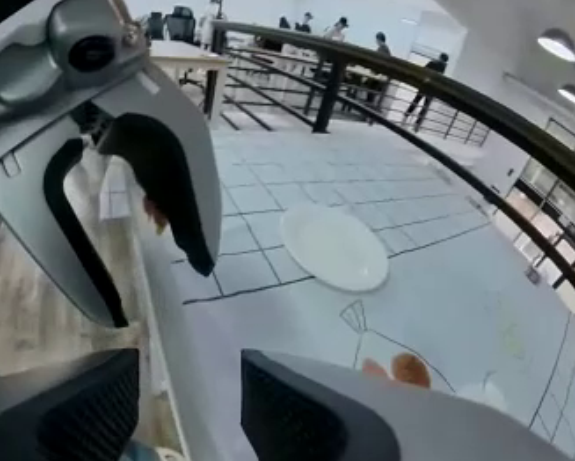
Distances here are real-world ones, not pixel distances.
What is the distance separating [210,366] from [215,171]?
0.157 meters

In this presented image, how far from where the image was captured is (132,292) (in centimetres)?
92.2

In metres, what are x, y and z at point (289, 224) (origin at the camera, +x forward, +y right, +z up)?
(0.359, 0.003, 0.008)

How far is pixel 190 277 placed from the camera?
25.0 centimetres

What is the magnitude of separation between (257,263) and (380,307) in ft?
0.496

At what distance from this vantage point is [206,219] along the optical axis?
13.5cm

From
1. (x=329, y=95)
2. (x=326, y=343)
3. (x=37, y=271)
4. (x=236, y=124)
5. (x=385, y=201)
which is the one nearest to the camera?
(x=326, y=343)

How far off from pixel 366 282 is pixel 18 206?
0.335 meters

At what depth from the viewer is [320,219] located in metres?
0.395

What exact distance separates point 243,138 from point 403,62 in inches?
26.84

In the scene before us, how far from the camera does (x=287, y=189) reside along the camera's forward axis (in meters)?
0.439

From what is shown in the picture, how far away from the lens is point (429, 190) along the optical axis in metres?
0.655

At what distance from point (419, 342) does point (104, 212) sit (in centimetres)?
62.0

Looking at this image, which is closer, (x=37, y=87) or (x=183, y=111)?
(x=37, y=87)

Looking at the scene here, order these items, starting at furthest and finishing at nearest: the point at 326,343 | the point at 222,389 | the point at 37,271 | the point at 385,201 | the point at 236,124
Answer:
the point at 236,124
the point at 37,271
the point at 385,201
the point at 326,343
the point at 222,389

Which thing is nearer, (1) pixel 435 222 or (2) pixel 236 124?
(1) pixel 435 222

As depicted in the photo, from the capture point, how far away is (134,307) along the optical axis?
0.885 metres

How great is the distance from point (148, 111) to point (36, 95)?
5.4cm

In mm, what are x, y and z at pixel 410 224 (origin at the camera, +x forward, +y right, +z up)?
(493, 221, 10)

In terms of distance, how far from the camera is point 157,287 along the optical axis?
0.228 m

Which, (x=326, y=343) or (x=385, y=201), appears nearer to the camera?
(x=326, y=343)

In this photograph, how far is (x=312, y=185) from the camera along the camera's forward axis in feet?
1.563

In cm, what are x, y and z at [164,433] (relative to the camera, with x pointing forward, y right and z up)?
(67.1, -33.7, -66.2)
